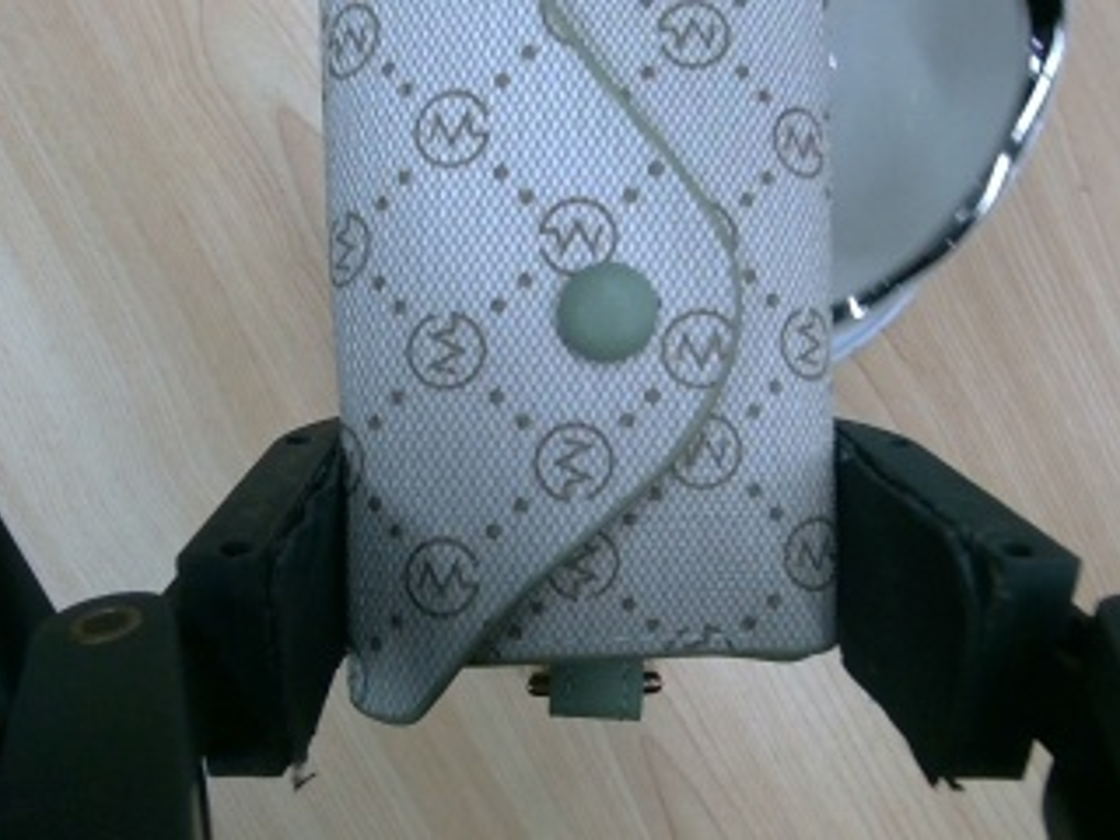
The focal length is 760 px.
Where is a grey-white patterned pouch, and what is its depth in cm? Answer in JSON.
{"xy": [579, 351], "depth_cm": 7.7}
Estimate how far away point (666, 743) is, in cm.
23.9
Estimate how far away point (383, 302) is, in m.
0.078
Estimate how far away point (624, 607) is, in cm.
7.8
